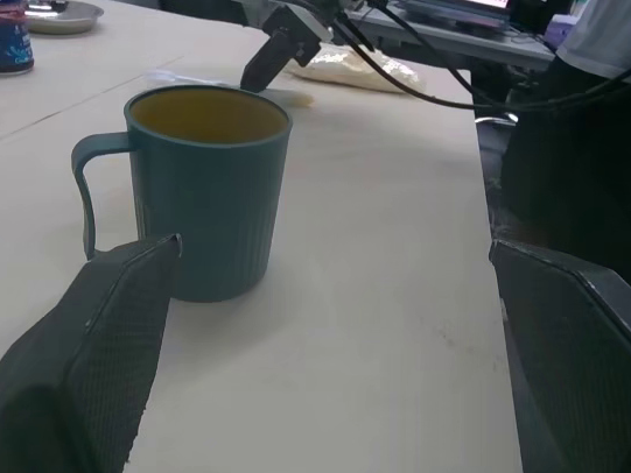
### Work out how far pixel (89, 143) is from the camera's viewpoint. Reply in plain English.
I'd say 19.7 centimeters.

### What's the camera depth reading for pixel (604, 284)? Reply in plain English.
Maybe 7.1 centimeters.

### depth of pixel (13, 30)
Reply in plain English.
Roughly 44.4 centimeters from the viewpoint.

